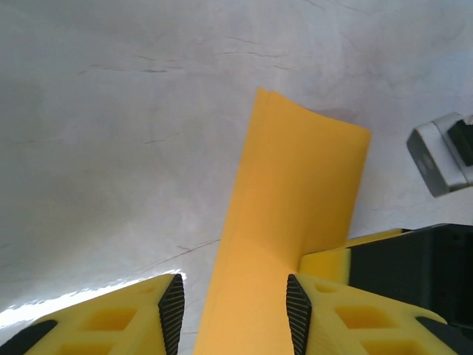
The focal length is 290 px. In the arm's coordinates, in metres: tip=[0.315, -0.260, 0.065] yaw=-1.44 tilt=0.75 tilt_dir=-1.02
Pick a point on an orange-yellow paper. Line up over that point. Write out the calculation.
Orange-yellow paper: pixel (299, 175)
Going straight down, the gripper lands at: (165, 245)
Offset right in the picture ~ 0.091 m
Offset up in the picture ~ 0.021 m
Picture right, in the arm's axes = (cos(yaw), sin(yaw)) = (cos(-1.44), sin(-1.44)) = (0.130, -0.991)
Picture up, in the arm's axes = (-sin(yaw), cos(yaw)) = (0.991, 0.130)
Move = offset right * picture right + offset up * picture up = 0.091 * (0.130, -0.991) + 0.021 * (0.991, 0.130) = (0.033, -0.087) m
Goal = tip + move = (0.315, -0.260) + (0.033, -0.087) = (0.348, -0.347) m
Length of the move = sqrt(0.033**2 + (-0.087)**2) = 0.093 m
Lined up before the move (within 0.02 m)? 0.093 >= 0.02, so no
